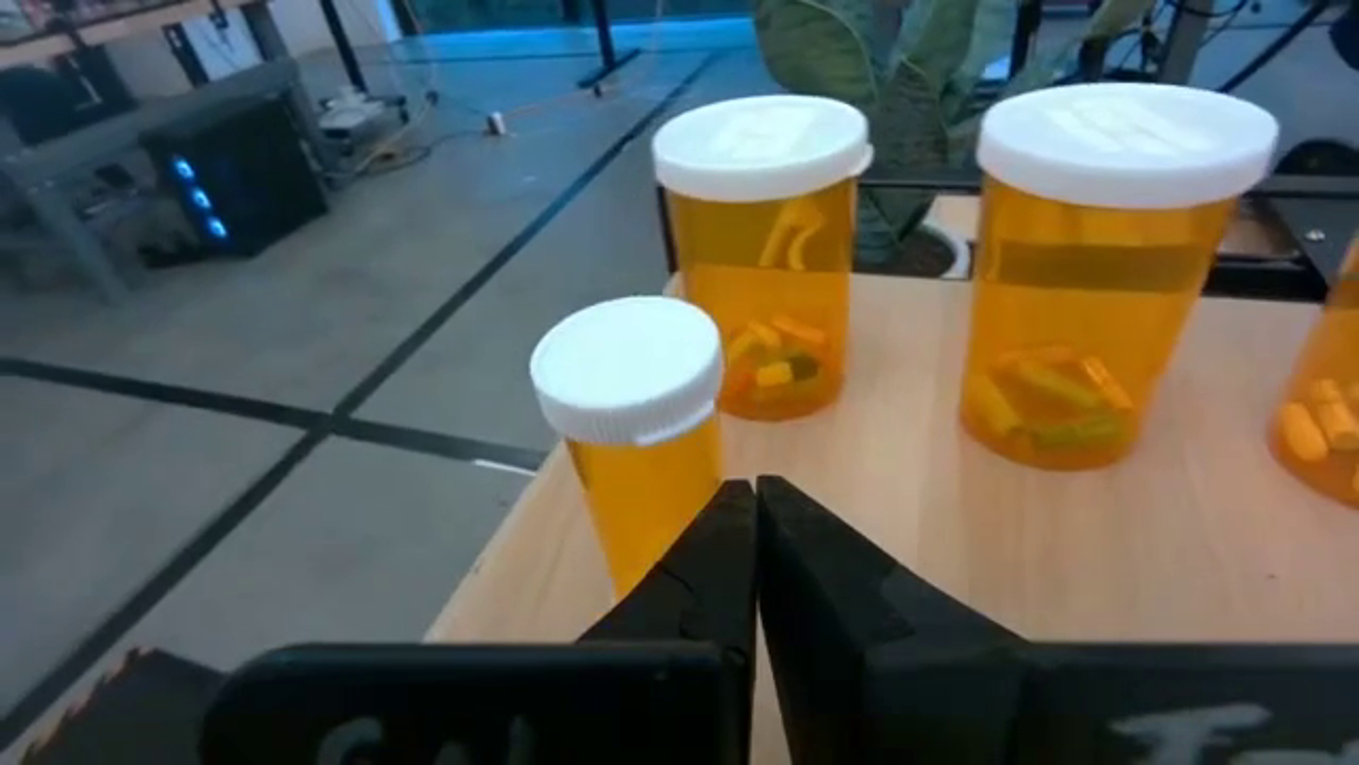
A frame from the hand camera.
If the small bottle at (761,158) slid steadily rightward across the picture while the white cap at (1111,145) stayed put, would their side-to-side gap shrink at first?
yes
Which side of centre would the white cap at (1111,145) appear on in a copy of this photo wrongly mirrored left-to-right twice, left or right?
right
